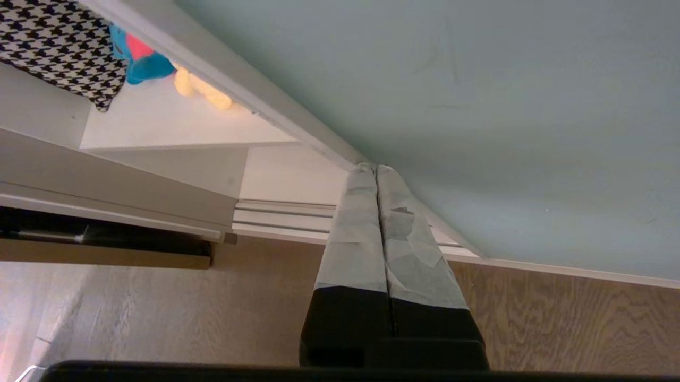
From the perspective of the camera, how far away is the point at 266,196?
1060mm

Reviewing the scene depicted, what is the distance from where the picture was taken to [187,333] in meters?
1.157

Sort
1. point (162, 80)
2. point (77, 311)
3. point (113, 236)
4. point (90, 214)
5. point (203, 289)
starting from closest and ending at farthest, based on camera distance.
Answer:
point (162, 80)
point (90, 214)
point (113, 236)
point (203, 289)
point (77, 311)

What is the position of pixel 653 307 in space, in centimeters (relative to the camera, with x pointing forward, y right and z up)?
(67.8, 62.9, -23.4)

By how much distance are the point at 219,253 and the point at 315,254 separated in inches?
14.79

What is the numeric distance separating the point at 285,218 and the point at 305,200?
0.282 ft

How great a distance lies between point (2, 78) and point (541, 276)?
3.680ft

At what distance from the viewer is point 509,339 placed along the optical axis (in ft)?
2.526

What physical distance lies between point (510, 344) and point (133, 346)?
4.223ft

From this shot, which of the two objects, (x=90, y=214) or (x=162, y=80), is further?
(x=90, y=214)

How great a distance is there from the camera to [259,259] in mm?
1104

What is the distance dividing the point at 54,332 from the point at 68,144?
1.341m

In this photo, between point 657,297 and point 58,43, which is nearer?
point 58,43

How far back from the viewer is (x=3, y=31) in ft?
1.651

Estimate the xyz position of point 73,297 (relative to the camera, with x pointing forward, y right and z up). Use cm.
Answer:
(149.0, -119.0, -46.8)

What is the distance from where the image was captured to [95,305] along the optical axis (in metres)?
1.410

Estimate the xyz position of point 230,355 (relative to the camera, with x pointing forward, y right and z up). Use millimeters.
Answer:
(1061, -350, -513)

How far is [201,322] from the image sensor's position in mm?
1143

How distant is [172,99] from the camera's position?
57.9cm

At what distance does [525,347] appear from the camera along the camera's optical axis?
2.474 ft

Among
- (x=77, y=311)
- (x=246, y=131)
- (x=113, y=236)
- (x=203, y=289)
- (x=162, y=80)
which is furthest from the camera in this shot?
(x=77, y=311)

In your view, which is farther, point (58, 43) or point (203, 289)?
point (203, 289)

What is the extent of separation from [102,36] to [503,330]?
100.8 cm
